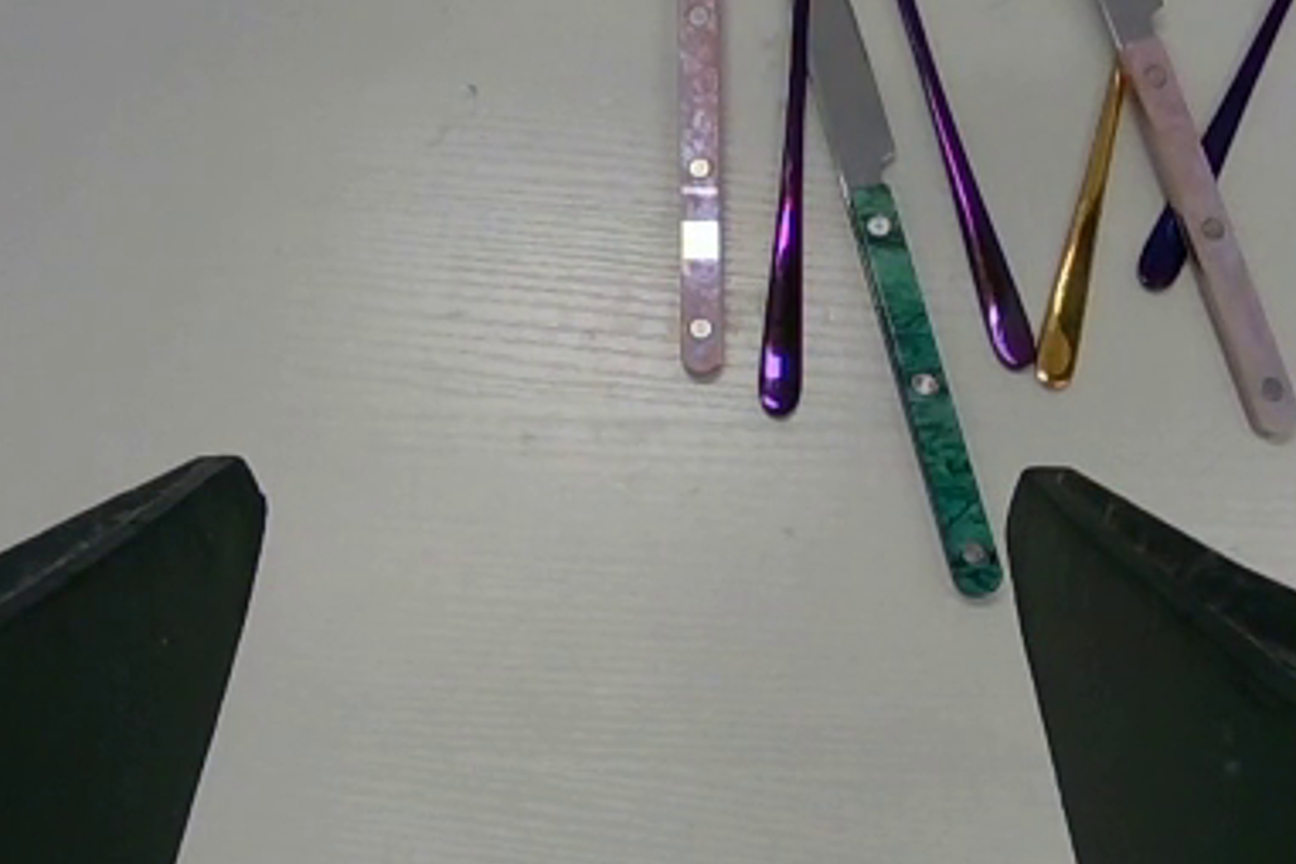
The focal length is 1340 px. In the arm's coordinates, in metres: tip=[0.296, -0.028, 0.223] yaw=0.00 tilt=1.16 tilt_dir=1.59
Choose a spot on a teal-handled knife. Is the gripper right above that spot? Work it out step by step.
Teal-handled knife: pixel (848, 100)
Spot straight below the gripper: (693, 626)
Error right in the picture ≈ 0.045 m
Error up in the picture ≈ 0.147 m
Picture right, in the arm's axes = (cos(yaw), sin(yaw)) = (cos(0.00), sin(0.00)) = (1.000, 0.000)
Picture up, in the arm's axes = (-sin(yaw), cos(yaw)) = (0.000, 1.000)
Move = error right × picture right + error up × picture up = 0.045 × (1.000, 0.000) + 0.147 × (0.000, 1.000) = (0.045, 0.147) m
New position = tip + move = (0.296, -0.028) + (0.045, 0.147) = (0.341, 0.119) m
Length of the move = √(0.045² + 0.147²) = 0.154 m
Lined up (within 0.02 m)? 0.154 ≥ 0.02, so no
